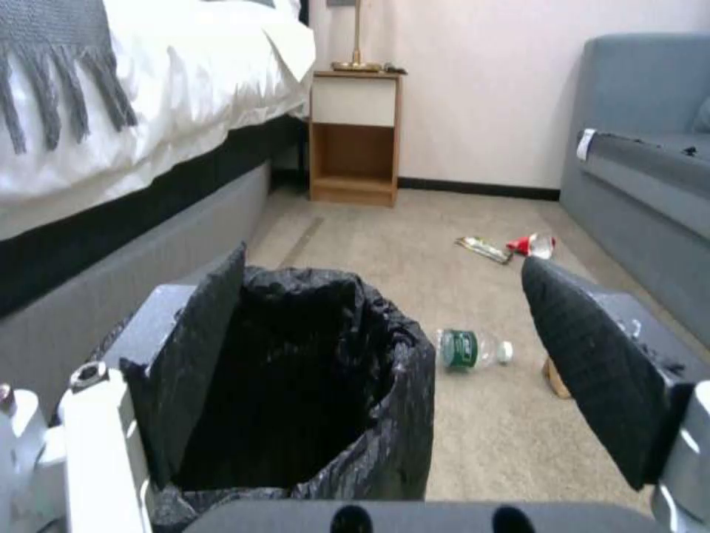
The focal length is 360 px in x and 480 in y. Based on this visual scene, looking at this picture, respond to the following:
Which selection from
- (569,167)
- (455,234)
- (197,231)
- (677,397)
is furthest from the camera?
(569,167)

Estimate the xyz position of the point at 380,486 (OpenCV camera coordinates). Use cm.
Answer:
(1.5, 10.0, 21.6)

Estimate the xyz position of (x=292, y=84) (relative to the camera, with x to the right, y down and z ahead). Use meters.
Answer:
(-0.234, -0.505, 1.346)

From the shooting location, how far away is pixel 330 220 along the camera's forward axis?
1496 mm

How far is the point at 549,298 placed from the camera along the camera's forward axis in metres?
0.12

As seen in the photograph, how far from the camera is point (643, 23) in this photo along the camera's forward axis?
5.213 ft

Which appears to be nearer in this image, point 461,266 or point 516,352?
point 516,352

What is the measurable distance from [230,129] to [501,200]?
1.37 meters

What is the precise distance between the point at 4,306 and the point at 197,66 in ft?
1.60

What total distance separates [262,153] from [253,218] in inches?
8.04

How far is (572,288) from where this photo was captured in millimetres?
110

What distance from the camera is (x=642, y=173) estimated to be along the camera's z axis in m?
1.09

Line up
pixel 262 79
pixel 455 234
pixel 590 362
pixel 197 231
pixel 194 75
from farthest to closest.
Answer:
pixel 455 234
pixel 262 79
pixel 197 231
pixel 194 75
pixel 590 362

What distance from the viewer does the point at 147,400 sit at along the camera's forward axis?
84 mm

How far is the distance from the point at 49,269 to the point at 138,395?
616mm

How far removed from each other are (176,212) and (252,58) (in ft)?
1.47

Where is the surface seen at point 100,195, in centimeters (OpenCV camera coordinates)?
(-41.7, -8.4, 58.7)

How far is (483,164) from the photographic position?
186.9 centimetres

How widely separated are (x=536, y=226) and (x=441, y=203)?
0.43 meters

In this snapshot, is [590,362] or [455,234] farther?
[455,234]

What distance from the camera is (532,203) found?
5.914 ft

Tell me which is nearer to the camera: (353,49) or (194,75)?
(194,75)

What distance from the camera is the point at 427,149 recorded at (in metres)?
1.90
